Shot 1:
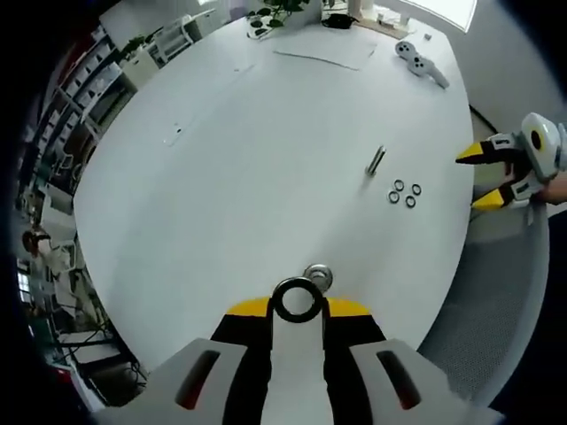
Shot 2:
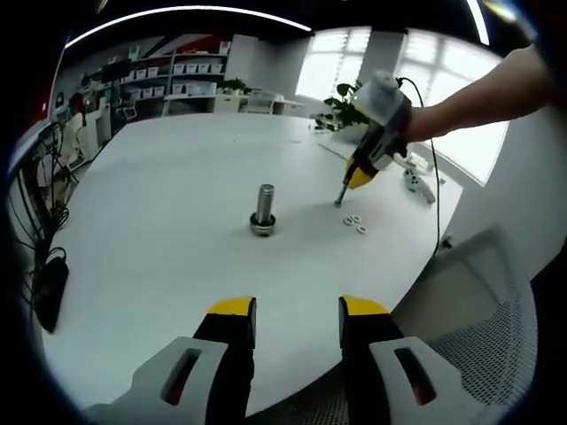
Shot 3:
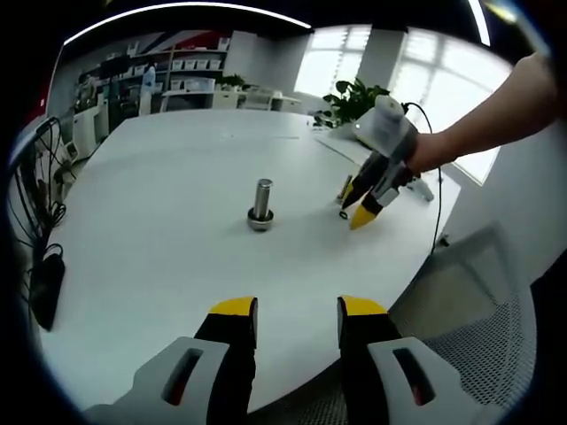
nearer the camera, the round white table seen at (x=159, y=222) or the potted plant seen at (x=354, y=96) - the round white table
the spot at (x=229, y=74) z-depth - 354.3 centimetres
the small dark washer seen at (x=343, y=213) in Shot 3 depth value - 33.4 centimetres
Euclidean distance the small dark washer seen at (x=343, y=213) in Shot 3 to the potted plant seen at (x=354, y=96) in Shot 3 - 81.1 centimetres
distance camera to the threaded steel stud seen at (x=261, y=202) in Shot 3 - 23.2 centimetres
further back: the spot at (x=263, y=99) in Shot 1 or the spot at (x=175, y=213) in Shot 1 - the spot at (x=263, y=99) in Shot 1
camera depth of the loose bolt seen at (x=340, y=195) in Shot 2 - 34.9 centimetres
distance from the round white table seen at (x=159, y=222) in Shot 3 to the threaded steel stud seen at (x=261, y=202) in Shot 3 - 15.1 centimetres
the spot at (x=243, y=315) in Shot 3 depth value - 8.1 centimetres
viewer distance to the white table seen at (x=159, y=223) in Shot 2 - 22.3 centimetres
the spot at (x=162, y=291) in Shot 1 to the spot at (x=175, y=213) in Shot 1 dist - 14.1 centimetres
